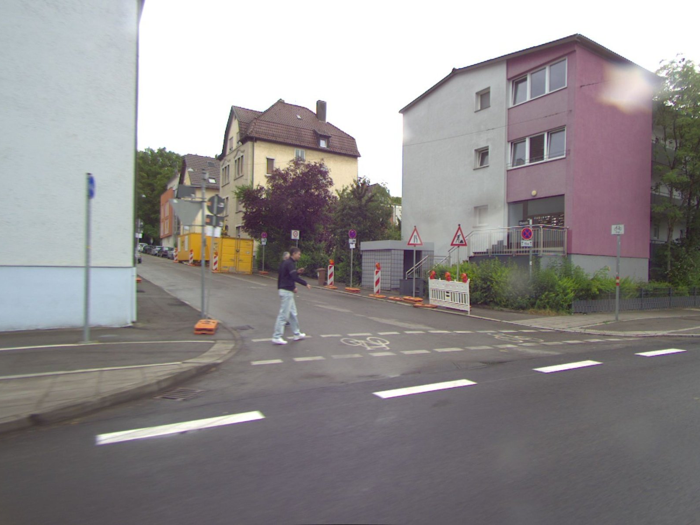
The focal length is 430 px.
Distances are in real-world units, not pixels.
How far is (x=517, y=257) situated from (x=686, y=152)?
36.0 feet

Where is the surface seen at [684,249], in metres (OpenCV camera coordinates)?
(16.79, -0.62, 21.71)

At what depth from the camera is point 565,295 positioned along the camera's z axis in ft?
49.7

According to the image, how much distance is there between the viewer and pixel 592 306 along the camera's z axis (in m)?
16.0

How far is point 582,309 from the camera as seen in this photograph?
15144 mm

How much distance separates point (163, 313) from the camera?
37.1 feet

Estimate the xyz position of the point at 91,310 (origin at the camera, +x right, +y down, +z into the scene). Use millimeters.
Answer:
(-5711, 1015, 9488)

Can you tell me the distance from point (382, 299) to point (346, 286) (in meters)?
4.43

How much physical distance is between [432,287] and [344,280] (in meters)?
8.81

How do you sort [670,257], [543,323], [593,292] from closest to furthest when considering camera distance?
[543,323] → [593,292] → [670,257]

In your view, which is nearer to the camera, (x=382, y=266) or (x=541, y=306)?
(x=541, y=306)

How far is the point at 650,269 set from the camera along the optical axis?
71.5ft

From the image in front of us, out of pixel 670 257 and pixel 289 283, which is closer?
pixel 289 283

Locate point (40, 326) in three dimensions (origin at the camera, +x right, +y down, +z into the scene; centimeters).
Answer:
(-646, 129, 896)

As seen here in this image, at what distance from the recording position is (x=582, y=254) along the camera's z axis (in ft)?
57.5

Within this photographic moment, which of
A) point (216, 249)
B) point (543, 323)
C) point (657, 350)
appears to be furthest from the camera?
point (216, 249)

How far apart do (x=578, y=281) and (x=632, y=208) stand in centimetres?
653

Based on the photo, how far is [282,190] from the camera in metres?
31.7

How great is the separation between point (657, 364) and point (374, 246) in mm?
16406

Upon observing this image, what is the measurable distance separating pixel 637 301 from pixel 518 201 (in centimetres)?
620

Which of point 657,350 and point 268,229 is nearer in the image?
point 657,350

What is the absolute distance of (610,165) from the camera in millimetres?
18539

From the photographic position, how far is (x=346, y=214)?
1003 inches
